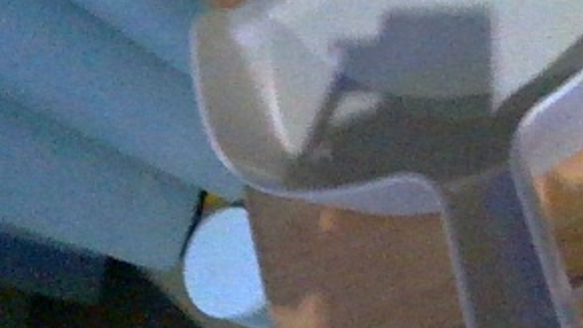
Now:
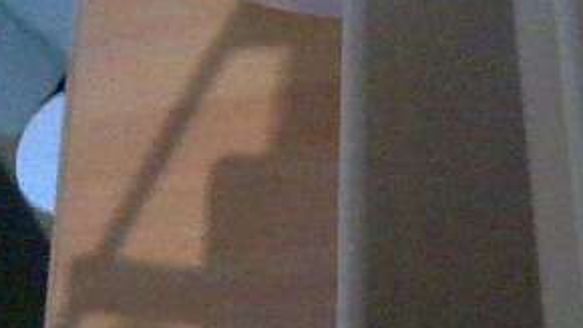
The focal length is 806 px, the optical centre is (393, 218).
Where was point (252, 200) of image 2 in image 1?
[387, 252]
